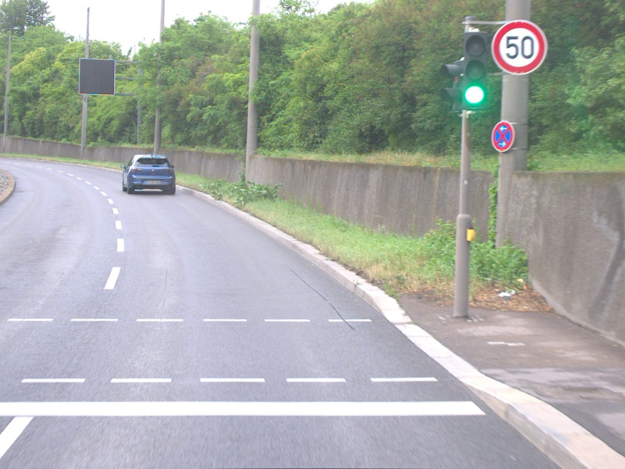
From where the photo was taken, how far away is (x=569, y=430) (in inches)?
320

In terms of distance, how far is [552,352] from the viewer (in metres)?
12.4

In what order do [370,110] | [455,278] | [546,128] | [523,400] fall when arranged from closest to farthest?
1. [523,400]
2. [455,278]
3. [546,128]
4. [370,110]

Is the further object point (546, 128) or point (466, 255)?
point (546, 128)

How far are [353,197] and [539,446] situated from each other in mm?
21964

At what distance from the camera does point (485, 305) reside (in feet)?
51.7

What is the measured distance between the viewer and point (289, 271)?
2080cm

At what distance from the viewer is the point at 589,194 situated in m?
14.9

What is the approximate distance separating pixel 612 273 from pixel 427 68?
11.0 m

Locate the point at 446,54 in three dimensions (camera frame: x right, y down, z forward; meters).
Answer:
(2.38, -3.19, 23.84)

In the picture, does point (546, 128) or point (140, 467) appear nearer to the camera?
point (140, 467)

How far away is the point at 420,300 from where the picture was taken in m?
16.2

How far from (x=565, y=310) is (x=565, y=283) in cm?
35

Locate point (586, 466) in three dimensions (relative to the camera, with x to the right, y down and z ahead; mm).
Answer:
(1488, 1247, 7268)

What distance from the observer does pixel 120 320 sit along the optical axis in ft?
48.1

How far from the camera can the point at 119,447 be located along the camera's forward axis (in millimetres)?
8021

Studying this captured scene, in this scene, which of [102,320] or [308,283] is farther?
[308,283]

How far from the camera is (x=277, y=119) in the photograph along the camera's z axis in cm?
4830

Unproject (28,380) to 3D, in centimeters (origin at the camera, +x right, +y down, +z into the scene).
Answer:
(-225, 115, 1059)

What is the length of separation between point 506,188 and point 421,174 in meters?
5.84

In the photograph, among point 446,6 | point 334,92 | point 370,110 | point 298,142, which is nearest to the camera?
point 446,6

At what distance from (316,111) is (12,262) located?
21.2 m

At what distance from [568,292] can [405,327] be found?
85.6 inches
